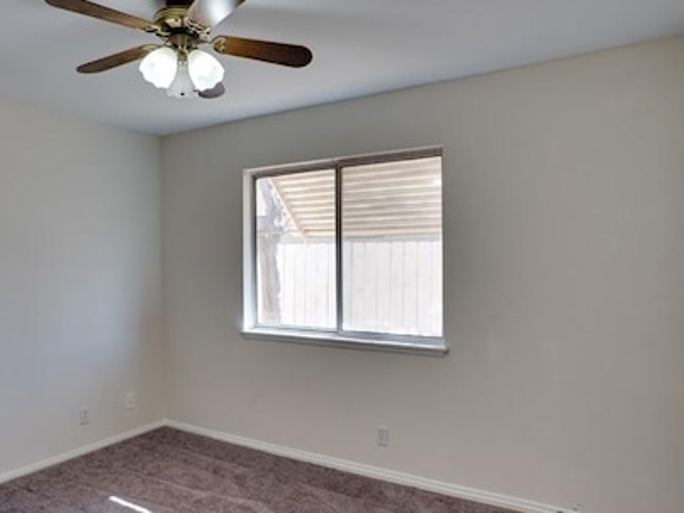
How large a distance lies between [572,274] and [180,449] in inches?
111

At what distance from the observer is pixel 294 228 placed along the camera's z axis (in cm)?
370

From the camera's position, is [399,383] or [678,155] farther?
[399,383]

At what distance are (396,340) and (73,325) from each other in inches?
88.1

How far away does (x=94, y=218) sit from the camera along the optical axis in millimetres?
3650

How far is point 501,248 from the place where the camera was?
2886 millimetres

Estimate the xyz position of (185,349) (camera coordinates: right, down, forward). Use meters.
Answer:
(-1.27, 0.75, 4.06)

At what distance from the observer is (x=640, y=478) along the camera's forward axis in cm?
256

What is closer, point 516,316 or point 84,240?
point 516,316

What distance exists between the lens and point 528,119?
2814 millimetres

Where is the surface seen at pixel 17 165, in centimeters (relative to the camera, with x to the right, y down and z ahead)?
(-208, -58, 317)

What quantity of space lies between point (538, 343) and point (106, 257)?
117 inches

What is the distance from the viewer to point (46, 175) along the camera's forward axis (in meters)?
3.34

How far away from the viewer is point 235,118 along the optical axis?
12.1 feet

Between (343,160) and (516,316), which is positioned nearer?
(516,316)

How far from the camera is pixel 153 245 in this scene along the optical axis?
411 cm

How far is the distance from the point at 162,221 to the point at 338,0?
2660 mm

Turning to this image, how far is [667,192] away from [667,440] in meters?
1.16

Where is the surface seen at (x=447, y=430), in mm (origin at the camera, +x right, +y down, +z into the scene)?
(602, 1014, 3022)

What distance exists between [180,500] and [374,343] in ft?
4.77

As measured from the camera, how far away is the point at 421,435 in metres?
3.10
